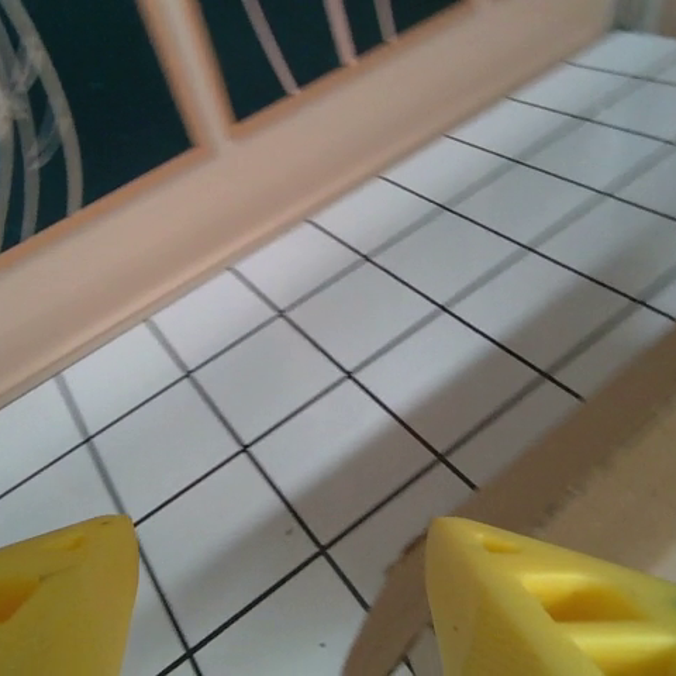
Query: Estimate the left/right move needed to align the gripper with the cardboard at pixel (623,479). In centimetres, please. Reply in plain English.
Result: The left/right displacement of the cardboard at pixel (623,479) relative to the tool tip is 10.3cm right.
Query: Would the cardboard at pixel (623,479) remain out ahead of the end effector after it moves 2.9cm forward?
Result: yes
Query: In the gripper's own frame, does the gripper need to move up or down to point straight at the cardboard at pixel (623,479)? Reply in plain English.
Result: For pointing at the cardboard at pixel (623,479), the required vertical shift in the end effector's frame is down.
